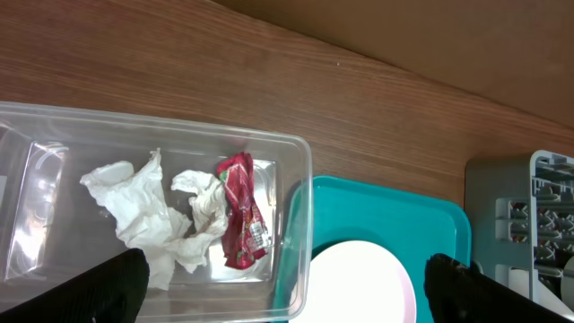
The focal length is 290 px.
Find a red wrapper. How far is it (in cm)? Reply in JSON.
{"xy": [246, 237], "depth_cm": 34.4}
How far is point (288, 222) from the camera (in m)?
0.390
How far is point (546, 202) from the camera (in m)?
0.472
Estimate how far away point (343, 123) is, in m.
0.452
